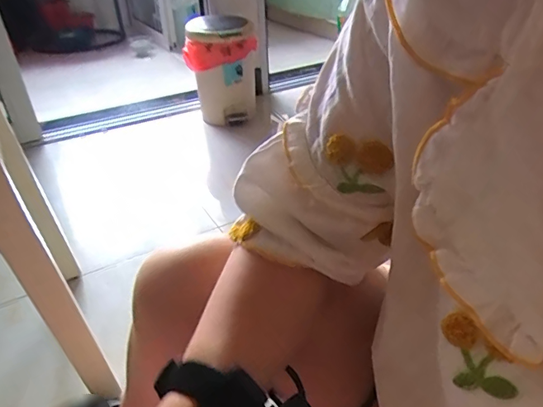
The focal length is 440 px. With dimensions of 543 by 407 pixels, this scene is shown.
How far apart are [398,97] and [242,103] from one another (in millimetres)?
1334

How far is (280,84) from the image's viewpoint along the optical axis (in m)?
1.790

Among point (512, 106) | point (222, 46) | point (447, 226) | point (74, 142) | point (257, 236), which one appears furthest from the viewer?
point (74, 142)

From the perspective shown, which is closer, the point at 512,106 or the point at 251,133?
the point at 512,106

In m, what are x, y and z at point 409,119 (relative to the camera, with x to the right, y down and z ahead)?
(0.075, -0.046, 0.238)

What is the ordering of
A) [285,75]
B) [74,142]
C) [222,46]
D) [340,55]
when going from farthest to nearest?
1. [285,75]
2. [74,142]
3. [222,46]
4. [340,55]

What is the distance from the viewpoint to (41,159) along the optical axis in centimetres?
141.2

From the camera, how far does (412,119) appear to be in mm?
237

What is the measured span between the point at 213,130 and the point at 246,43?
1.022ft

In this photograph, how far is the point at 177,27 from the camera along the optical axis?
6.865ft

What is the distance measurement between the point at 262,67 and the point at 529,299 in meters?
1.552

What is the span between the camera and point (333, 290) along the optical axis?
0.335 meters

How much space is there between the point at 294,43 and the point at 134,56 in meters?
0.788

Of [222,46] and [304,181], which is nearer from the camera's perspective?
[304,181]

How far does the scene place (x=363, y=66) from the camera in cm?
25.8

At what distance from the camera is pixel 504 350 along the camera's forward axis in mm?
215

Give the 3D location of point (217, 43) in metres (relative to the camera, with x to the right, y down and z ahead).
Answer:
(-0.164, -0.487, 1.333)

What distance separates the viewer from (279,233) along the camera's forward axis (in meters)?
0.307

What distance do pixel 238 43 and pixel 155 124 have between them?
1.767 feet

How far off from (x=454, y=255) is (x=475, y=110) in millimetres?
75

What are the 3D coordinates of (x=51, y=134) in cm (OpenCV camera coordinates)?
(-80.7, -25.4, 160.4)

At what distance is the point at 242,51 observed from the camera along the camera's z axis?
138.7cm

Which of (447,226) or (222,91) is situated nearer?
(447,226)
